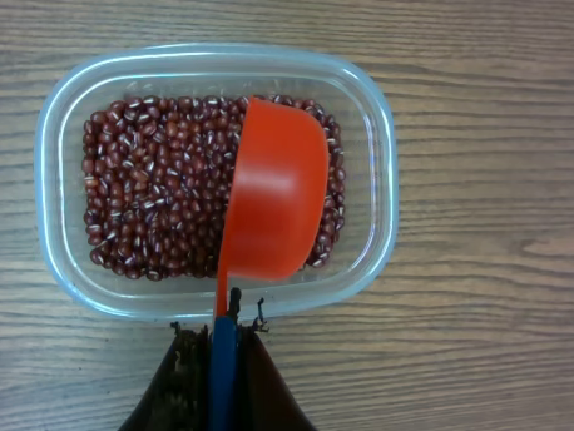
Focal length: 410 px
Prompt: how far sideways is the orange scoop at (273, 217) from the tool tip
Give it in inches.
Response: right by 0.6 inches

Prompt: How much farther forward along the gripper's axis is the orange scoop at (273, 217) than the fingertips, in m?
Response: approx. 0.057 metres

